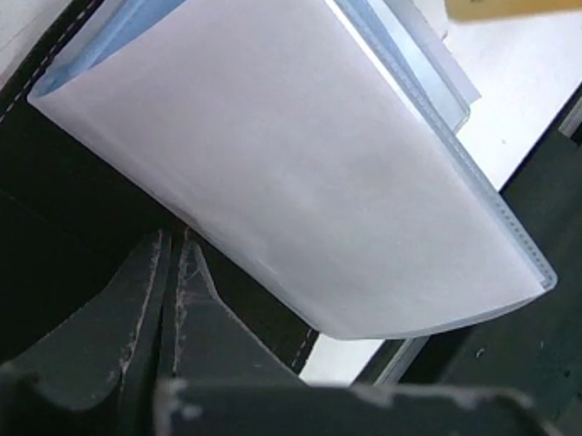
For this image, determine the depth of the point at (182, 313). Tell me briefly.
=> About 99 mm from the camera.
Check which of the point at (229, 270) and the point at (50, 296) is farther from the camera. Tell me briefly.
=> Probably the point at (229, 270).
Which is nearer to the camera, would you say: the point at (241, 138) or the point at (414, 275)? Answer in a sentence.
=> The point at (241, 138) is closest.
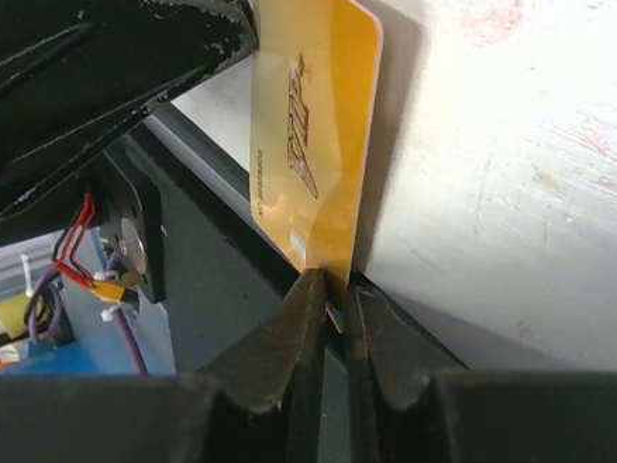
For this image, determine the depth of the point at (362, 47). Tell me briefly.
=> About 103 mm from the camera.
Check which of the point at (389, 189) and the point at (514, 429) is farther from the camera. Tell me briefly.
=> Probably the point at (389, 189).
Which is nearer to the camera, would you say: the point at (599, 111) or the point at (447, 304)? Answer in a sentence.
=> The point at (599, 111) is closest.
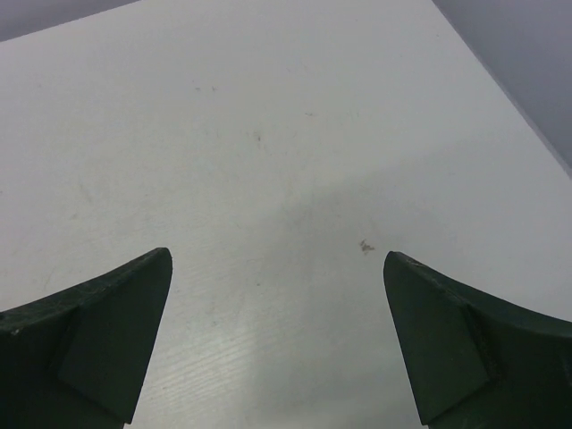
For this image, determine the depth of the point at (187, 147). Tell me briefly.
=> About 333 mm from the camera.
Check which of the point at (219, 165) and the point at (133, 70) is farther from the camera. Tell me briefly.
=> Probably the point at (133, 70).
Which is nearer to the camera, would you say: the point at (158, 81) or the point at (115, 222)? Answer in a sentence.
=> The point at (115, 222) is closest.
